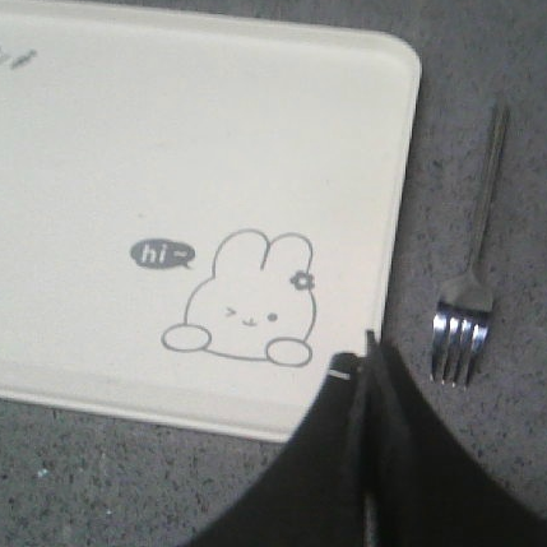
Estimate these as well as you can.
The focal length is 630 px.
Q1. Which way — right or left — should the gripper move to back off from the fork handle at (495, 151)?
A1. left

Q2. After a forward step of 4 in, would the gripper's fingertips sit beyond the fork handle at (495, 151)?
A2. no

